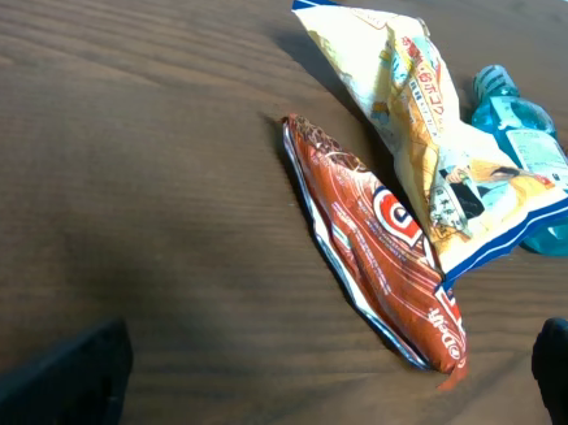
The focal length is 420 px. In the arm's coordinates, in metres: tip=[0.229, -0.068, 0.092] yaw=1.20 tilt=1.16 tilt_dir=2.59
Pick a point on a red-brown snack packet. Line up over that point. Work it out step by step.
Red-brown snack packet: at (380, 243)
Where the gripper would land: (225, 419)
Offset right in the picture: about 0.062 m
Offset up in the picture: about 0.083 m
Picture right, in the arm's axes = (cos(yaw), sin(yaw)) = (cos(1.20), sin(1.20)) = (0.362, 0.932)
Picture up, in the arm's axes = (-sin(yaw), cos(yaw)) = (-0.932, 0.362)
Move = offset right * picture right + offset up * picture up = 0.062 * (0.362, 0.932) + 0.083 * (-0.932, 0.362) = (-0.055, 0.088) m
Target = tip + move = (0.229, -0.068) + (-0.055, 0.088) = (0.174, 0.020) m
Length of the move = sqrt((-0.055)^2 + 0.088^2) = 0.104 m
Lined up already (within 0.02 m)? 0.104 >= 0.02, so no
